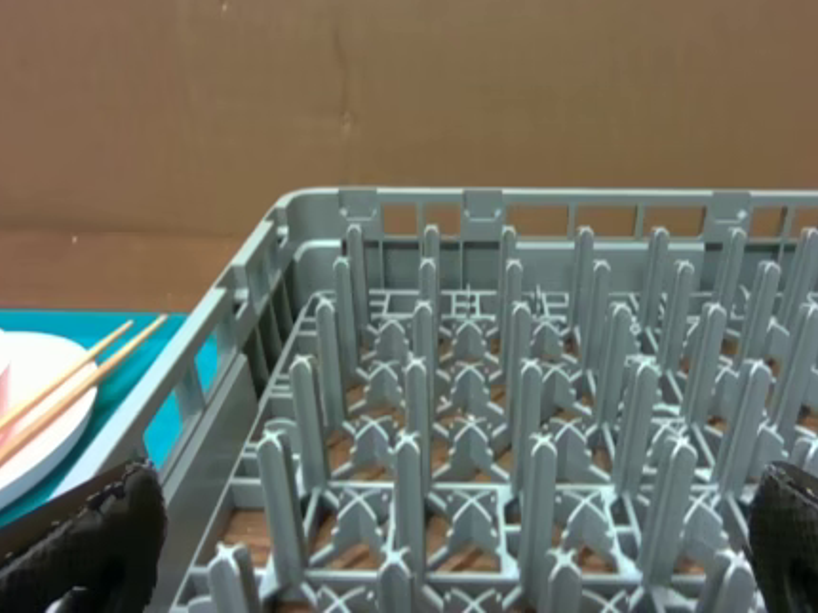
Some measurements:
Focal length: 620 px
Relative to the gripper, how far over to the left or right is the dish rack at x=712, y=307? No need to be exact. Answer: right by 14 centimeters
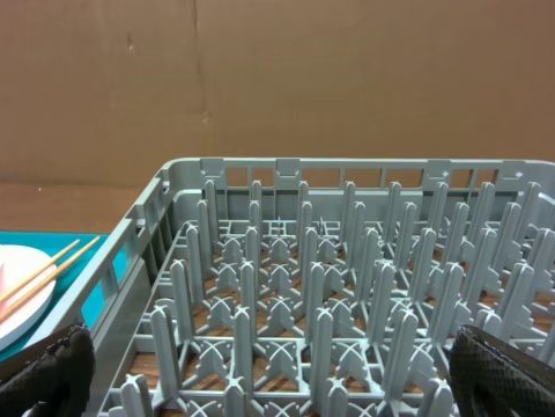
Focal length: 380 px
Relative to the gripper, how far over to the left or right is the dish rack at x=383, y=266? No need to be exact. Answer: right by 8 centimeters
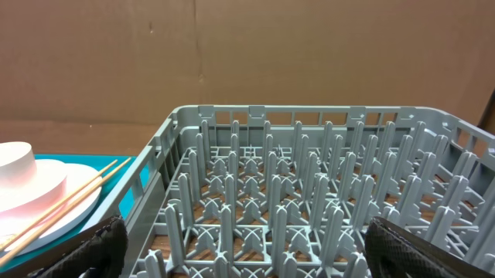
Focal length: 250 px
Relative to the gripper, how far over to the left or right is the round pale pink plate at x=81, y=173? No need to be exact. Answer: left by 26 centimeters
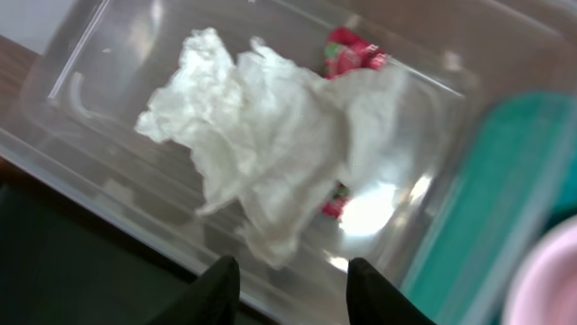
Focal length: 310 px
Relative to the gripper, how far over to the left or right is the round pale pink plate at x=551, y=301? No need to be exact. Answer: right by 18 centimeters
